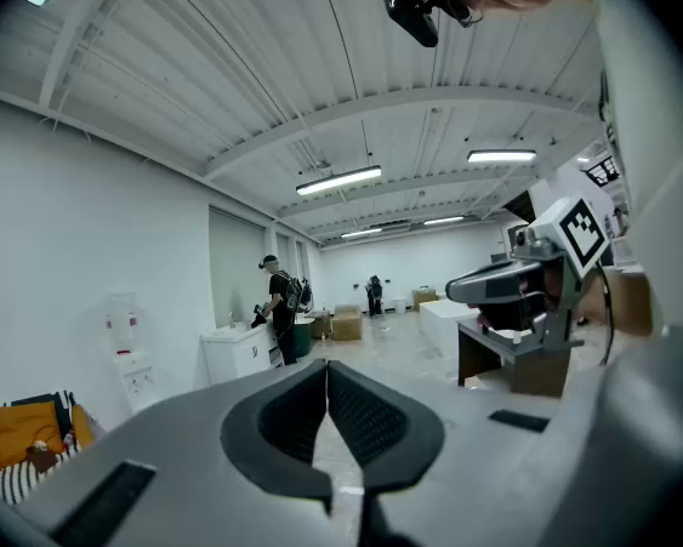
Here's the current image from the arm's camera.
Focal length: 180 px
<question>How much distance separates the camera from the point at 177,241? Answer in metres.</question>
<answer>~1.64 m</answer>
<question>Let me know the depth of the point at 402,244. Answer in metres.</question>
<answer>~5.53 m</answer>
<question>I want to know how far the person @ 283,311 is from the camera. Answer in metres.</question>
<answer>~2.26 m</answer>
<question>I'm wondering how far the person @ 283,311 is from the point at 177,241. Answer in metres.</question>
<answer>~1.55 m</answer>
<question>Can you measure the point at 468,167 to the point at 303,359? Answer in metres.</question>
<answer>~4.79 m</answer>
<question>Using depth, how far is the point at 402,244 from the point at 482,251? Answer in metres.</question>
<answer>~2.70 m</answer>
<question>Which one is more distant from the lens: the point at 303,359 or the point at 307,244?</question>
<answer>The point at 307,244</answer>
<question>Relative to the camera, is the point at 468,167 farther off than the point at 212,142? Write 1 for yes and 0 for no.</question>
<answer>1</answer>
